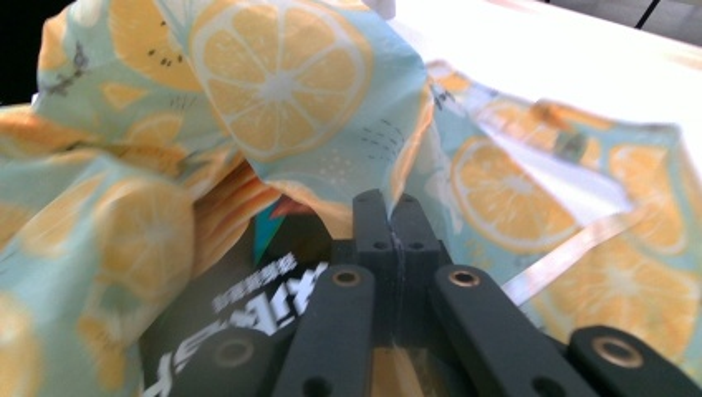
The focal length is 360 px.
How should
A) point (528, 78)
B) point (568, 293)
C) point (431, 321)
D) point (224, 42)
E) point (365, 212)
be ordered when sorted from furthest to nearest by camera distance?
point (528, 78) → point (568, 293) → point (224, 42) → point (365, 212) → point (431, 321)

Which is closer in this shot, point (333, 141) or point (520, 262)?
point (333, 141)

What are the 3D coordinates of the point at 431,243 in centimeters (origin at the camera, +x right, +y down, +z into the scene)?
(1.9, 1.1, 8.3)

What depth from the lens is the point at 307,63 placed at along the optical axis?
0.13 m

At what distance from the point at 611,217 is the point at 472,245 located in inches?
3.16

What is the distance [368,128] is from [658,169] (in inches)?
7.71

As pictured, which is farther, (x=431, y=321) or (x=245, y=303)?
(x=245, y=303)

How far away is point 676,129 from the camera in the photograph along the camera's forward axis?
0.23 meters

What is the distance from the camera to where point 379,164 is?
0.423 feet

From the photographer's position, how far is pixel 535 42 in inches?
12.75

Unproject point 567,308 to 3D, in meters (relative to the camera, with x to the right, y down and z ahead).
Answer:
(0.098, 0.050, 0.162)

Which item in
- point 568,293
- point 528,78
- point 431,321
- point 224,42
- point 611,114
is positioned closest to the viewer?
point 431,321

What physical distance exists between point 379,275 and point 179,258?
0.272 ft

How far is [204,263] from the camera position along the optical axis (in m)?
0.13

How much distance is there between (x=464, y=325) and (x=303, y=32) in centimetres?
11.0

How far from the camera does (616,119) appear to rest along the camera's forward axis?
0.25 metres

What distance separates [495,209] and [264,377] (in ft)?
0.58

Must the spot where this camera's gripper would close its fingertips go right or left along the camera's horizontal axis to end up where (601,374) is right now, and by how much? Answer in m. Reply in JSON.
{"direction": "right", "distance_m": 0.027}

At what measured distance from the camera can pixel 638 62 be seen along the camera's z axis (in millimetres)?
284

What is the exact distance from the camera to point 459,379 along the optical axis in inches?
2.51

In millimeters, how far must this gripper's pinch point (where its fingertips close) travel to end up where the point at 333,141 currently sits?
39

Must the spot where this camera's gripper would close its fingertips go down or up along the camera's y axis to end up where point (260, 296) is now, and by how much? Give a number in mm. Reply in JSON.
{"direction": "down", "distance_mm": 23}

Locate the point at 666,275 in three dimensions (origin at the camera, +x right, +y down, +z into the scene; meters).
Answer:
(0.150, 0.037, 0.170)

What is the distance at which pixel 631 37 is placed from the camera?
1.008ft

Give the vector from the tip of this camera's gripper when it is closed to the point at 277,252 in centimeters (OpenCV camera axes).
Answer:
(-3.4, 1.2, 1.1)
